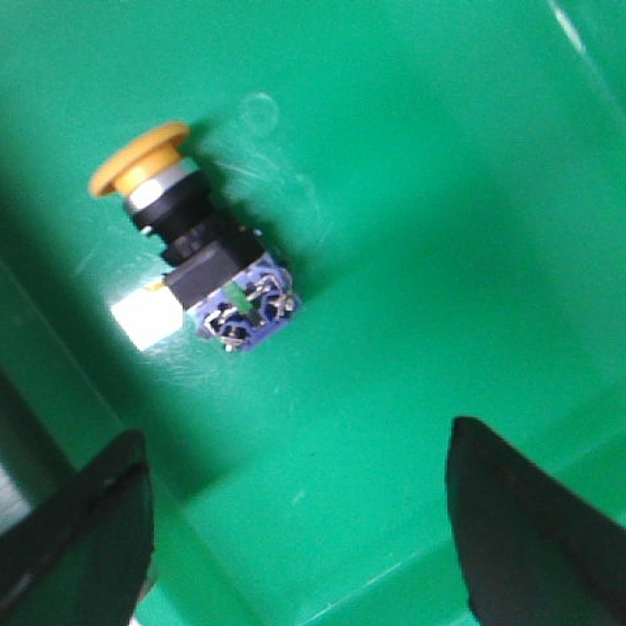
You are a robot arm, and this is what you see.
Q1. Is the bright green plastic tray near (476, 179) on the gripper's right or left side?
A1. right

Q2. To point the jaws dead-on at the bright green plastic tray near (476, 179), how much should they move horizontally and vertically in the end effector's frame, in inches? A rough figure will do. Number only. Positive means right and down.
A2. (3, -1)

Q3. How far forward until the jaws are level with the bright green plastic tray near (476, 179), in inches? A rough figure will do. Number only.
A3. 5

